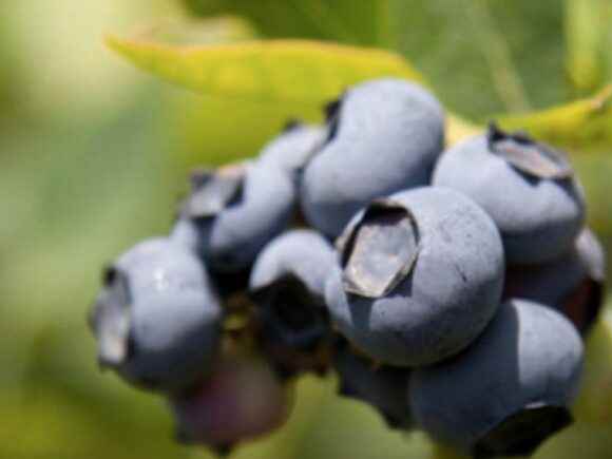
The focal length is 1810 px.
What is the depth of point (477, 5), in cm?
18.6
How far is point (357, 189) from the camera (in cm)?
15.6
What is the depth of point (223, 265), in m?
0.166
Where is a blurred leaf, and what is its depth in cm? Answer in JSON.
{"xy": [264, 68], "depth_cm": 17.7}
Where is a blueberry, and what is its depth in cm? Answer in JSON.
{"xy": [417, 278], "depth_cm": 14.6}
